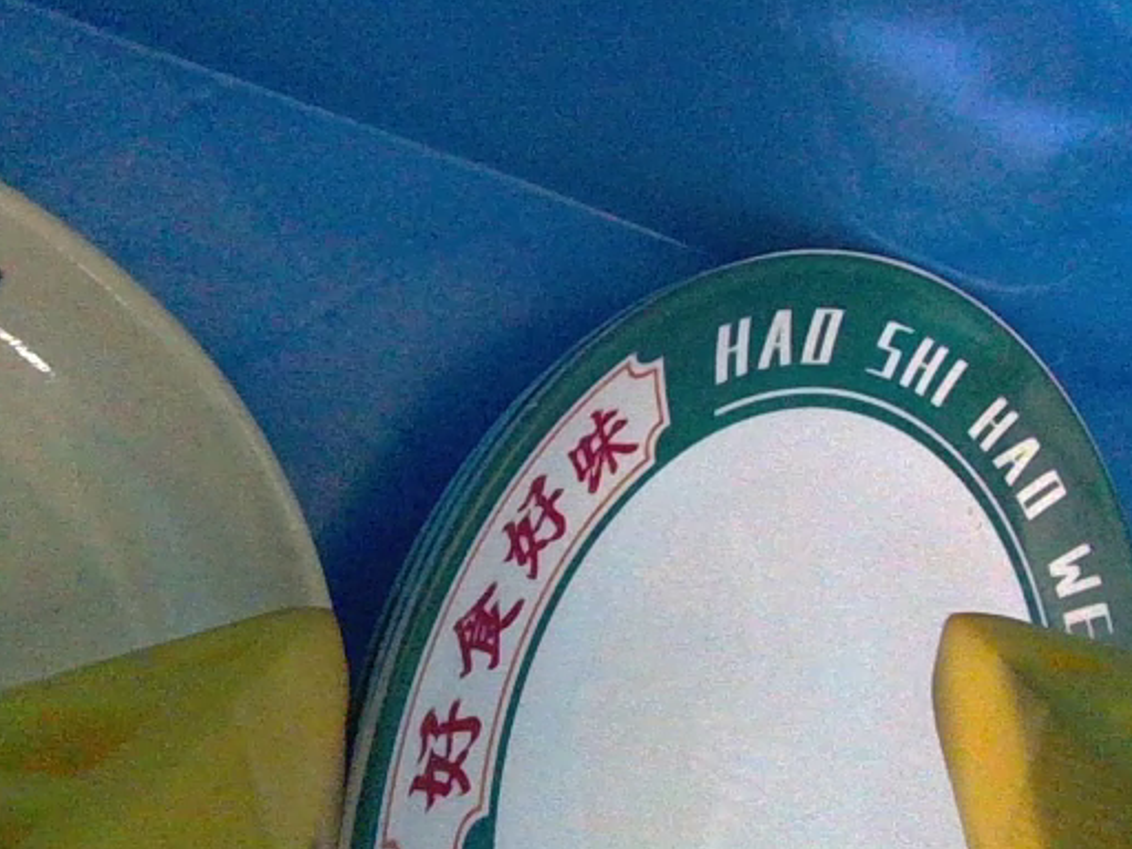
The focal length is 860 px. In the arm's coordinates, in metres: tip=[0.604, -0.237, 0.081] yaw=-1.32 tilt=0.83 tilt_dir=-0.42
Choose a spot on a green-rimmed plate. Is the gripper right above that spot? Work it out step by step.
Green-rimmed plate: pixel (662, 631)
Spot straight below the gripper: (510, 617)
Error right in the image ~ 0.035 m
Error up in the image ~ -0.007 m
Image right, in the arm's axes = (cos(yaw), sin(yaw)) = (cos(-1.32), sin(-1.32)) = (0.248, -0.969)
Image up, in the arm's axes = (-sin(yaw), cos(yaw)) = (0.969, 0.248)
Move = error right * image right + error up * image up = 0.035 * (0.248, -0.969) + (-0.007) * (0.969, 0.248) = (0.002, -0.036) m
New position = tip + move = (0.604, -0.237) + (0.002, -0.036) = (0.606, -0.273) m
Length of the move = sqrt(0.002**2 + (-0.036)**2) = 0.036 m
Lined up (within 0.02 m)? 0.036 >= 0.02, so no
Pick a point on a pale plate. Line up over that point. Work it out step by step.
Pale plate: pixel (107, 509)
Spot straight below the gripper: (510, 617)
Error right in the image ~ -0.049 m
Error up in the image ~ 0.015 m
Image right, in the arm's axes = (cos(yaw), sin(yaw)) = (cos(-1.32), sin(-1.32)) = (0.248, -0.969)
Image up, in the arm's axes = (-sin(yaw), cos(yaw)) = (0.969, 0.248)
Move = error right * image right + error up * image up = -0.049 * (0.248, -0.969) + 0.015 * (0.969, 0.248) = (0.002, 0.051) m
New position = tip + move = (0.604, -0.237) + (0.002, 0.051) = (0.606, -0.186) m
Length of the move = sqrt(0.002**2 + 0.051**2) = 0.051 m
Lined up before moving (within 0.02 m)? 0.051 >= 0.02, so no
